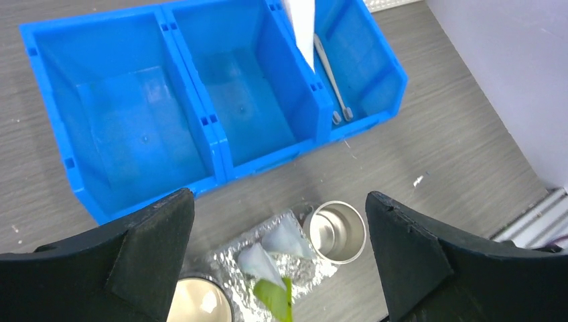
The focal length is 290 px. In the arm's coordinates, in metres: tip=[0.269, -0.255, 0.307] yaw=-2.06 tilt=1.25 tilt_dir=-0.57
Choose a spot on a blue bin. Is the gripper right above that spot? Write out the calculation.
Blue bin: pixel (136, 139)
Going straight down, the gripper lands at: (235, 240)
Gap right in the picture ≈ -0.144 m
Gap up in the picture ≈ 0.145 m
Picture right, in the arm's axes = (cos(yaw), sin(yaw)) = (cos(-2.06), sin(-2.06)) = (-0.470, -0.883)
Picture up, in the arm's axes = (-sin(yaw), cos(yaw)) = (0.883, -0.470)
Move = gap right × picture right + gap up × picture up = -0.144 × (-0.470, -0.883) + 0.145 × (0.883, -0.470) = (0.196, 0.059) m
New position = tip + move = (0.269, -0.255) + (0.196, 0.059) = (0.465, -0.196) m
Length of the move = √(0.196² + 0.059²) = 0.205 m
Lined up (within 0.02 m)? 0.205 ≥ 0.02, so no
